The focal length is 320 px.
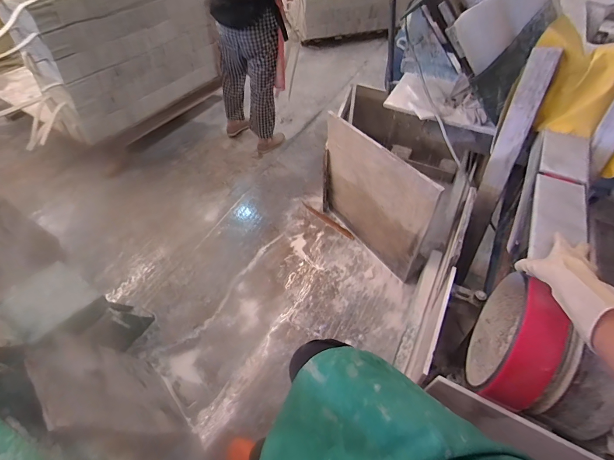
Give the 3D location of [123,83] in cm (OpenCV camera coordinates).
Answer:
(-92.5, -74.0, 161.6)

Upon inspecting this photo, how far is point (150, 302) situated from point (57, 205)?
2.728 ft

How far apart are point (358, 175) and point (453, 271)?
57.6cm

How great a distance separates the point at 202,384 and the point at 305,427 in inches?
30.27

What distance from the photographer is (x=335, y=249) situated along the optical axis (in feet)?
5.16

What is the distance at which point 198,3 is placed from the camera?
1.72m

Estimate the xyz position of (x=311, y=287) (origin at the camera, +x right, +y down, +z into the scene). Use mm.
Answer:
(21, 260, 1436)

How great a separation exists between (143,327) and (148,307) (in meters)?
0.19

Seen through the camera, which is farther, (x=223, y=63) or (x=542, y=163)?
(x=223, y=63)

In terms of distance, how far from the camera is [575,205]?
2.218ft

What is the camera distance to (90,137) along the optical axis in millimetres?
1642

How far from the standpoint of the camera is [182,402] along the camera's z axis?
3.734 ft

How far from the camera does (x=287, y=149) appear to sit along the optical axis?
1.98 metres

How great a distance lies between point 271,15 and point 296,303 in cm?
123.7

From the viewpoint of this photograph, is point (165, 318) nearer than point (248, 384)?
No

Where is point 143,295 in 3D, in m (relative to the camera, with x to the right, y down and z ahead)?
(-0.727, 0.290, 1.422)

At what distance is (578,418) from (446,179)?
1.45m

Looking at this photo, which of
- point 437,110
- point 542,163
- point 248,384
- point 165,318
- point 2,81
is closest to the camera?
point 542,163

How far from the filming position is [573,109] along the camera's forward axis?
825mm

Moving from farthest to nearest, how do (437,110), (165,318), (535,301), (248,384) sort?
(165,318) > (248,384) > (437,110) > (535,301)

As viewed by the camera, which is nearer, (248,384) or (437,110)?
(437,110)

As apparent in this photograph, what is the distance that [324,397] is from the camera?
536mm

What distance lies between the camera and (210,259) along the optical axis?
61.50 inches
